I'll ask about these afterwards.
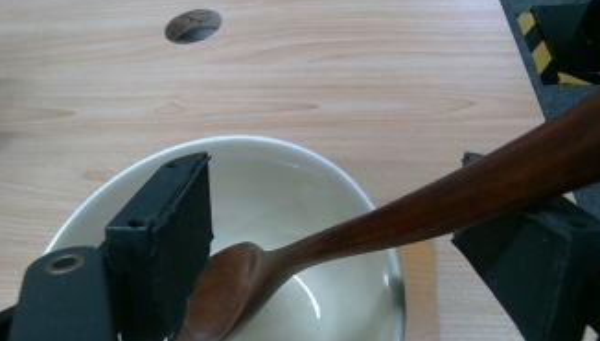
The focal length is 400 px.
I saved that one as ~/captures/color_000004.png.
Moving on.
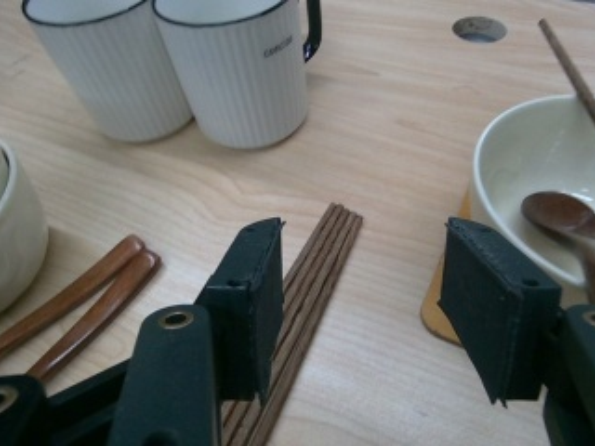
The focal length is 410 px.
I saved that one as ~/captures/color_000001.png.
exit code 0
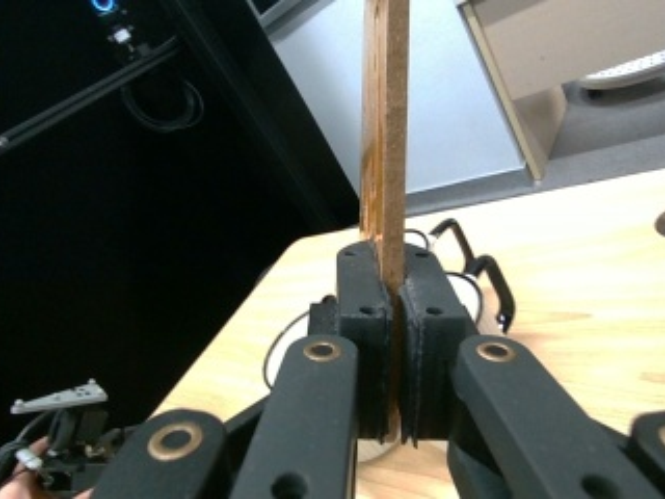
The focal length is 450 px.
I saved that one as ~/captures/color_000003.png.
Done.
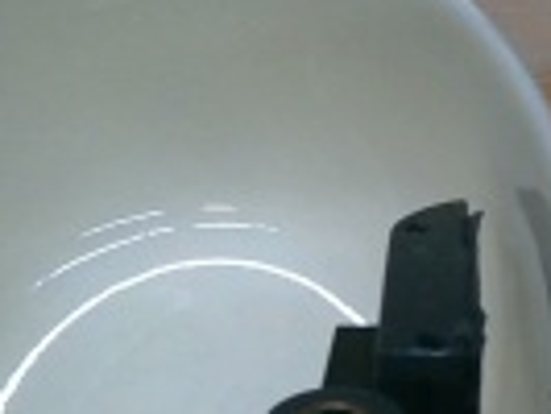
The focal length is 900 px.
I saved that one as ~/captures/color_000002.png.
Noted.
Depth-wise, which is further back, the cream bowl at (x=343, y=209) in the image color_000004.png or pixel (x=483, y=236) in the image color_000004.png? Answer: the cream bowl at (x=343, y=209) in the image color_000004.png
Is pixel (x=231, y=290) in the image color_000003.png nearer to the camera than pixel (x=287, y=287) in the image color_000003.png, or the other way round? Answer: pixel (x=287, y=287) in the image color_000003.png
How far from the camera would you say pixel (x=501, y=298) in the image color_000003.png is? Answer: approximately 34.3 centimetres
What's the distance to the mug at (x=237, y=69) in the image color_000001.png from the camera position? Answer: approximately 24.2 centimetres
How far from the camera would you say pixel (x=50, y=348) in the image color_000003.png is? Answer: approximately 123.9 centimetres
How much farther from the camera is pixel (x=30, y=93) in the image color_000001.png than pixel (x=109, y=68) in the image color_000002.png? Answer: 25.8 centimetres
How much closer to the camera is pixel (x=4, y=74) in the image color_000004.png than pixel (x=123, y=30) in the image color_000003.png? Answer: 108.1 centimetres
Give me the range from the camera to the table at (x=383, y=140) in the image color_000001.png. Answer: approximately 29.0 centimetres
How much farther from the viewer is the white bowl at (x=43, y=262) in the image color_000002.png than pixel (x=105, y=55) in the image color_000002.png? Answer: approximately 2.5 centimetres
